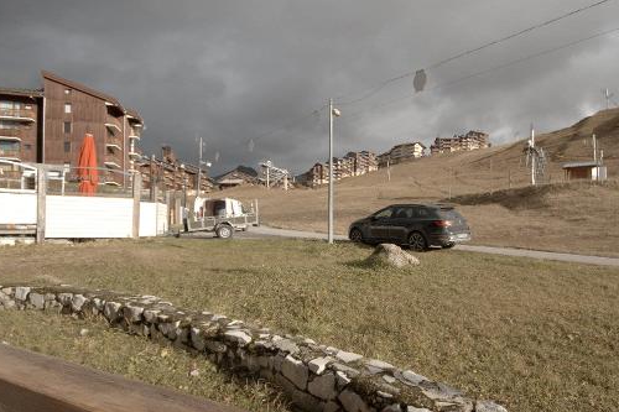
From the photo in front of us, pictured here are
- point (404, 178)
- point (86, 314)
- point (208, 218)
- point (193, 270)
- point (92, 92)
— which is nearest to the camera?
point (86, 314)

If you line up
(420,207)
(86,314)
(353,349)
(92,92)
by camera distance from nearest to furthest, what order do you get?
(353,349) < (86,314) < (420,207) < (92,92)

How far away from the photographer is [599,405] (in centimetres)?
363

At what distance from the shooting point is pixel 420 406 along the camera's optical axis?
306 cm

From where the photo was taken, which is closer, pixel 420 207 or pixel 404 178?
pixel 420 207

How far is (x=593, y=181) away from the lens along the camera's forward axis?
30.8 meters

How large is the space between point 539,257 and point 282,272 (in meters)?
8.44

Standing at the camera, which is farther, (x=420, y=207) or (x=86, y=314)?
(x=420, y=207)

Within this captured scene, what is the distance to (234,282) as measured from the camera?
8431 mm

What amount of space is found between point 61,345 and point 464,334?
16.6 ft

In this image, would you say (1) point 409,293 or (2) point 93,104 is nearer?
(1) point 409,293

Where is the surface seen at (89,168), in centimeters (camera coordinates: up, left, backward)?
(136, 818, -1641)

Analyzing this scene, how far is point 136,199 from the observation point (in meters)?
16.6

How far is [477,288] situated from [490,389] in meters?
4.34

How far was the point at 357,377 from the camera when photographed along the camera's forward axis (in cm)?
359

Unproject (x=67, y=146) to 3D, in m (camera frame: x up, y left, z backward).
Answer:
(6.63, 27.26, -49.91)

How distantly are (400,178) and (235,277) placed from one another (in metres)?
71.7

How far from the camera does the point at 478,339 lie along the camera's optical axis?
17.4 ft

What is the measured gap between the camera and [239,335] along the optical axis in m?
4.78

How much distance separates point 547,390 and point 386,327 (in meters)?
2.28

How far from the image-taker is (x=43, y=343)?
17.1 ft

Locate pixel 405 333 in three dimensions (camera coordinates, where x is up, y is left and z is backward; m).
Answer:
(-1.75, -1.32, -5.56)

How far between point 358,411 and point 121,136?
58.5m
